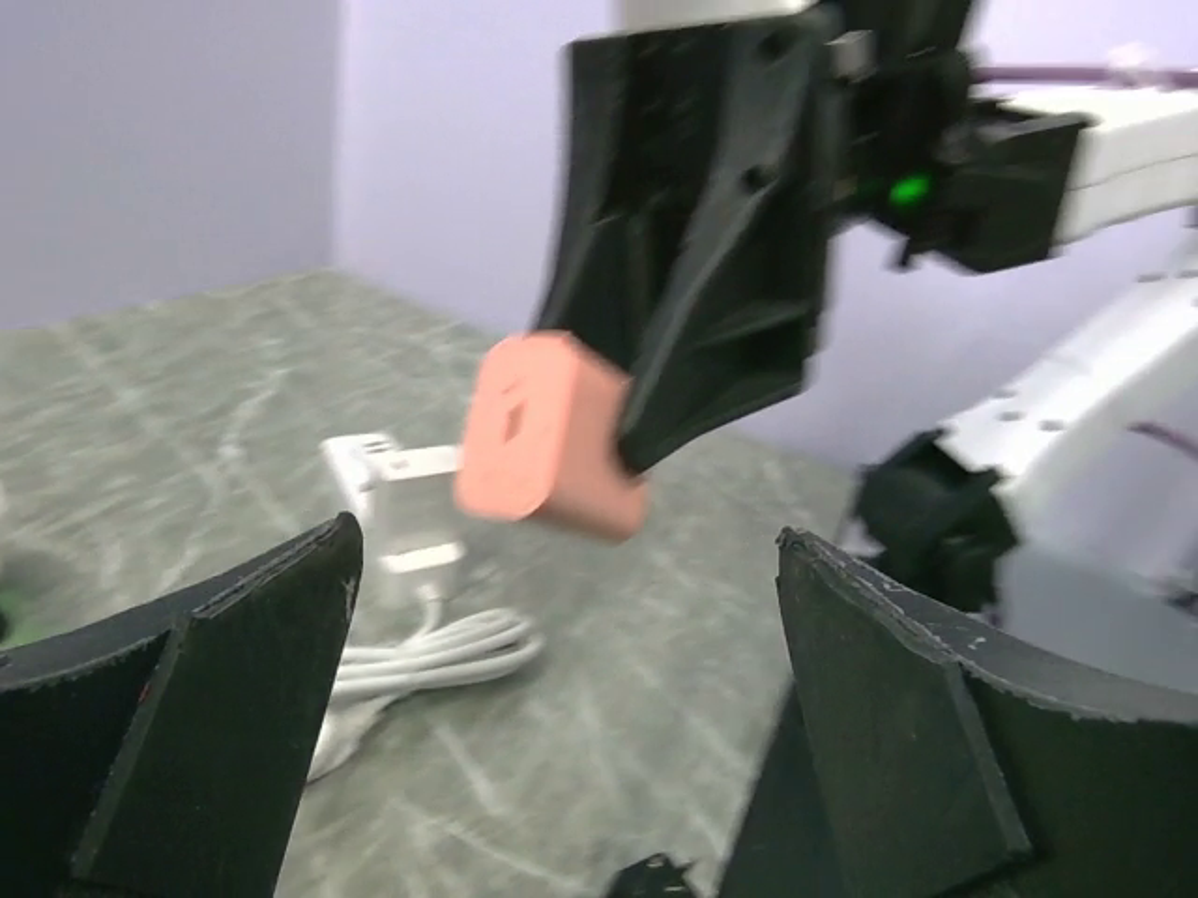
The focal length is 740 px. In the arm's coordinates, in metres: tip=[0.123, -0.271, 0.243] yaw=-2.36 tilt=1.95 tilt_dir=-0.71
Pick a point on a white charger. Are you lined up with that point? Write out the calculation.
White charger: pixel (403, 502)
Where the gripper would land if it went straight down: below the image
Offset right in the image ≈ -0.077 m
Offset up in the image ≈ 0.237 m
Image right, in the arm's axes = (cos(yaw), sin(yaw)) = (cos(-2.36), sin(-2.36)) = (-0.710, -0.704)
Image up, in the arm's axes = (-sin(yaw), cos(yaw)) = (0.704, -0.710)
Move = offset right * image right + offset up * image up = -0.077 * (-0.710, -0.704) + 0.237 * (0.704, -0.710) = (0.222, -0.114) m
Target = tip + move = (0.123, -0.271) + (0.222, -0.114) = (0.345, -0.385) m
Distance to move = sqrt(0.222^2 + (-0.114)^2) = 0.250 m
Lined up (within 0.02 m)? 0.250 >= 0.02, so no
